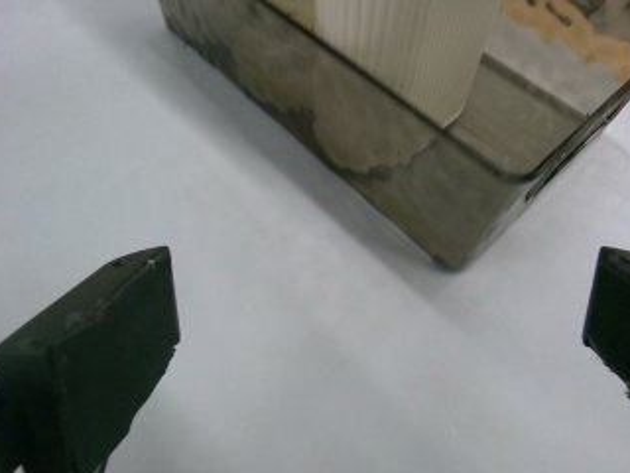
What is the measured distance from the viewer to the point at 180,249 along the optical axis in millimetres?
213

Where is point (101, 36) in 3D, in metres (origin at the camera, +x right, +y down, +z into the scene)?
(-0.143, -0.134, 0.295)

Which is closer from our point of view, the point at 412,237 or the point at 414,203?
the point at 414,203

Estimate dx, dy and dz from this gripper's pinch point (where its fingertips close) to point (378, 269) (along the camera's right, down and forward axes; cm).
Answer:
(1.5, 0.9, 9.4)

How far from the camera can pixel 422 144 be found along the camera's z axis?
0.158m

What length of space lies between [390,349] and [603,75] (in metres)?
0.200

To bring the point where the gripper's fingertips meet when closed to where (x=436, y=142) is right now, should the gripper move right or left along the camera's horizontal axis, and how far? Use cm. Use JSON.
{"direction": "right", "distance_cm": 2.8}

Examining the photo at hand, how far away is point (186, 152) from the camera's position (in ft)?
0.799

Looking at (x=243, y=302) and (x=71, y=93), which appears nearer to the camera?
(x=243, y=302)

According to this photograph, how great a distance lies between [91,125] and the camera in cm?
25.5

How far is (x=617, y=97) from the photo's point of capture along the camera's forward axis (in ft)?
0.518

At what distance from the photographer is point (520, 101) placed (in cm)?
26.1

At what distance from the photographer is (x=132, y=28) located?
299mm

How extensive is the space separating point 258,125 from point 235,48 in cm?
4.3

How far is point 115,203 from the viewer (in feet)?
0.745

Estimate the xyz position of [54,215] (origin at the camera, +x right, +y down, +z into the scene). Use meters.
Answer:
(-0.131, -0.010, 0.224)

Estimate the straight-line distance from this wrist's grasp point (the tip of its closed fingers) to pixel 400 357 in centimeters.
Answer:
8.9

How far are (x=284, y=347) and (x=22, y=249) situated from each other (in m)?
0.137

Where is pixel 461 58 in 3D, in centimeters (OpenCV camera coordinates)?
(7.2, -8.8, 20.6)

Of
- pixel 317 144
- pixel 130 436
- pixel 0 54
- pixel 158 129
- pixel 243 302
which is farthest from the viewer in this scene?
pixel 0 54

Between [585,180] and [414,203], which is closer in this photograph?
[414,203]

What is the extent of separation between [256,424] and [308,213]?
0.102m

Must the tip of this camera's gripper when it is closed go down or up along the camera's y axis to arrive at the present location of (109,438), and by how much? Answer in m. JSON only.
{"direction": "down", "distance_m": 0.026}

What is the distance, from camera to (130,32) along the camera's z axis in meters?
0.296

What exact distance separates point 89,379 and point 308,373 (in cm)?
12.7

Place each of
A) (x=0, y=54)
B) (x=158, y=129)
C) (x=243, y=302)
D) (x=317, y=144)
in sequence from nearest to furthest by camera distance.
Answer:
(x=243, y=302), (x=317, y=144), (x=158, y=129), (x=0, y=54)

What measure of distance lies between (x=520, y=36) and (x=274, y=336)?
0.235 meters
